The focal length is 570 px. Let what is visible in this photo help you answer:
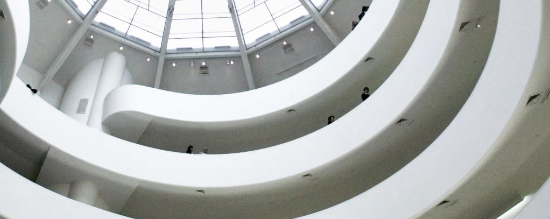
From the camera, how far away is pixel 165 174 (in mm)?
20291

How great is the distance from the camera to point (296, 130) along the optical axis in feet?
78.0

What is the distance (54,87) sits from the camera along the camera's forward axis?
2486cm

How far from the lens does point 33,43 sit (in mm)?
23694

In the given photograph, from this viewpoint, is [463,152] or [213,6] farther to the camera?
[213,6]

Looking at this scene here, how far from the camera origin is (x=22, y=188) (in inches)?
666

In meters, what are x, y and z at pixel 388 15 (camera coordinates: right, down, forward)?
(3.91, -3.26, 19.81)

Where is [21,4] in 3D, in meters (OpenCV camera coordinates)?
(-6.61, -2.74, 14.13)

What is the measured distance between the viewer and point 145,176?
20002 mm

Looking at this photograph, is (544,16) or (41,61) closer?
(544,16)

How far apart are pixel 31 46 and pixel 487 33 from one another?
1806 cm

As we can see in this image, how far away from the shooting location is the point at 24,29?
1439cm

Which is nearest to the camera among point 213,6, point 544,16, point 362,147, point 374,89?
point 544,16

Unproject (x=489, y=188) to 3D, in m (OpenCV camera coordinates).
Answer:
(5.47, 1.99, 15.25)

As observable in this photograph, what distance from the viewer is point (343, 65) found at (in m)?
21.7

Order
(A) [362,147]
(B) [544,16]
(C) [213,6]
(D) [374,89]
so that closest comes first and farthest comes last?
1. (B) [544,16]
2. (A) [362,147]
3. (D) [374,89]
4. (C) [213,6]

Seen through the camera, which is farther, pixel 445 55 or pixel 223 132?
pixel 223 132

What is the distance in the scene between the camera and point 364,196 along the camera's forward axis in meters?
16.8

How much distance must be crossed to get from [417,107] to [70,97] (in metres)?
14.9

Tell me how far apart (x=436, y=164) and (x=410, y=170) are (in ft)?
2.85

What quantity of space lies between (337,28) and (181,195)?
408 inches

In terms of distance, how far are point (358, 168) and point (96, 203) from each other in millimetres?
9224

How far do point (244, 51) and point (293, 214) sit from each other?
911 cm
